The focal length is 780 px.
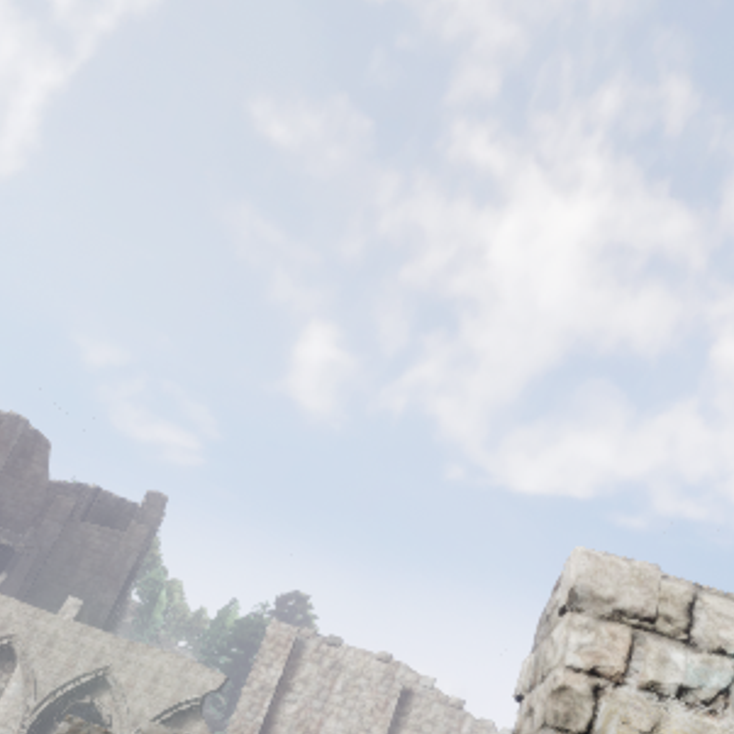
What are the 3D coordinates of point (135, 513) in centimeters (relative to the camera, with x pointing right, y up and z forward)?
(-1866, -1274, 6461)

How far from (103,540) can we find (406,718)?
30.6 meters

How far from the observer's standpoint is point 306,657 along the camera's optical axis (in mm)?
32108

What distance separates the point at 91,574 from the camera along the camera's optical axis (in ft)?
173

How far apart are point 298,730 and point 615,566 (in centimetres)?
2991

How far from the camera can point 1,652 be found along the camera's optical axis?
3194cm

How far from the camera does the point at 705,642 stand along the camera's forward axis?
4139 mm

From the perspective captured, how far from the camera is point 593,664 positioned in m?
4.13

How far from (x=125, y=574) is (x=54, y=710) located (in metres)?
22.2

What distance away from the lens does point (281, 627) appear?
32536 mm

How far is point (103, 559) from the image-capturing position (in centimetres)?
5335

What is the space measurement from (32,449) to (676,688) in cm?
5710

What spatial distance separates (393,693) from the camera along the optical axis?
30.7 m

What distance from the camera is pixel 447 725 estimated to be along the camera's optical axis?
1191 inches

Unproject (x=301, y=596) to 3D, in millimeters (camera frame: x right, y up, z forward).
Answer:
(-6286, -23078, 74290)

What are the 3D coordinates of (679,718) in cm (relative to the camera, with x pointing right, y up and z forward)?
(157, -177, 351)

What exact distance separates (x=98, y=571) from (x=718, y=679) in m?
54.3

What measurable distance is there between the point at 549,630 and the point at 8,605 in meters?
33.2
